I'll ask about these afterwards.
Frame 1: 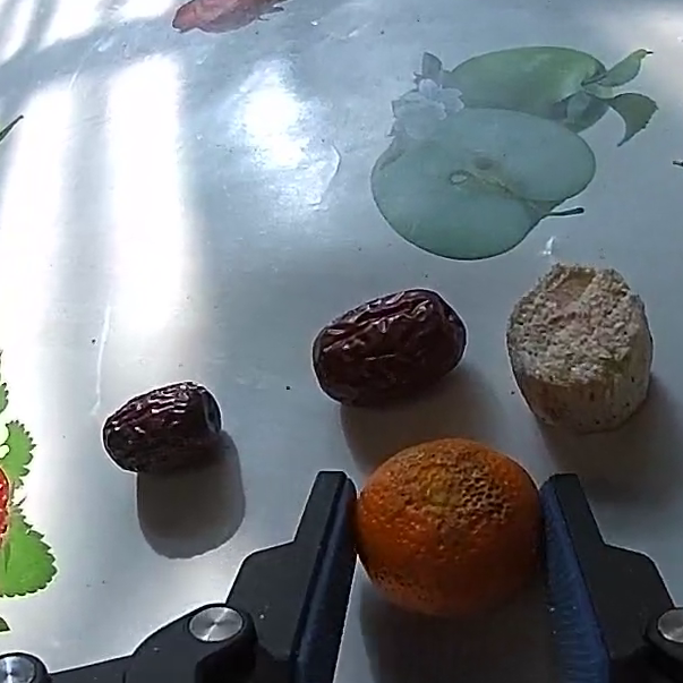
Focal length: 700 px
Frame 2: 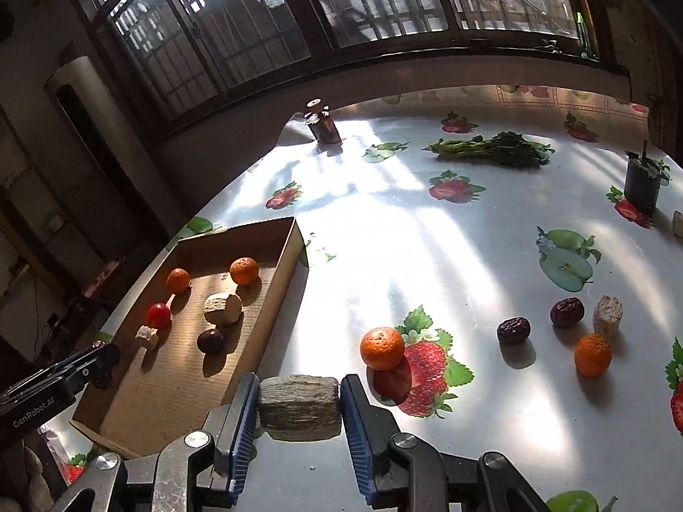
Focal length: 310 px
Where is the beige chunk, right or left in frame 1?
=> Right.
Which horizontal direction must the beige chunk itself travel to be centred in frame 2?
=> Right.
